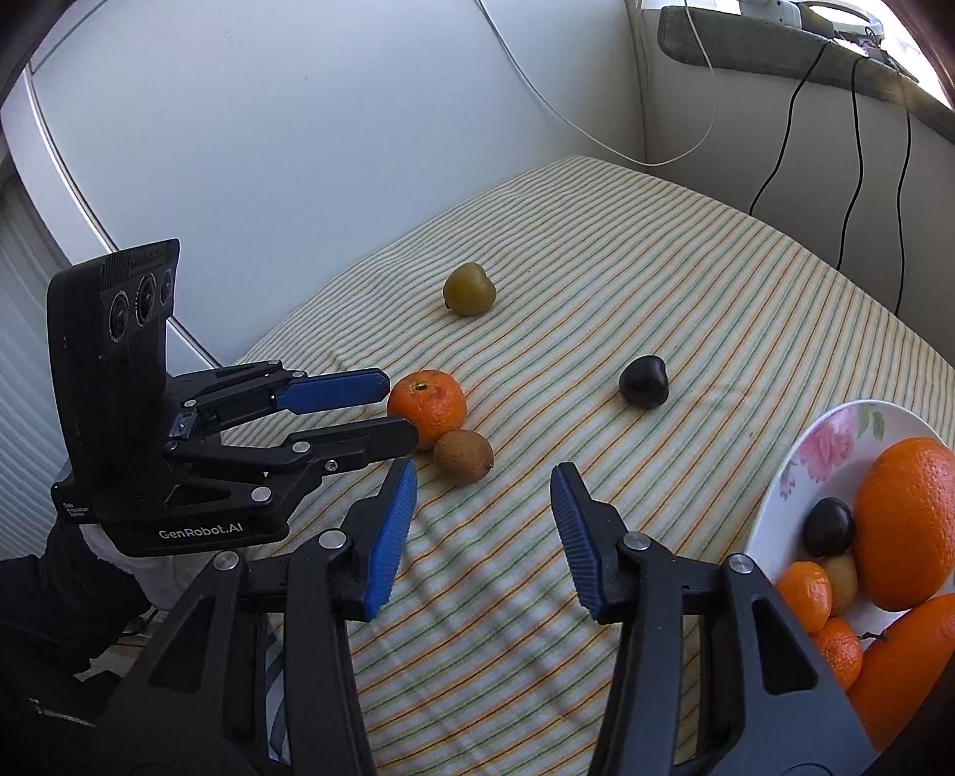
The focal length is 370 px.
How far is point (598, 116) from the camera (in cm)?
35.9
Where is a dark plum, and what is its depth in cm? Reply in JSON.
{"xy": [643, 382], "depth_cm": 16.0}
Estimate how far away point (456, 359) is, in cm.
21.4
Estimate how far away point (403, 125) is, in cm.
26.7
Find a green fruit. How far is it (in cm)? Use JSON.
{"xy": [469, 288], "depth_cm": 22.3}
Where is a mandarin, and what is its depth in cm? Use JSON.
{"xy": [427, 406], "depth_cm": 16.4}
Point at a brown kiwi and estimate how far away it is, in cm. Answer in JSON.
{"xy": [463, 457], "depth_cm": 15.4}
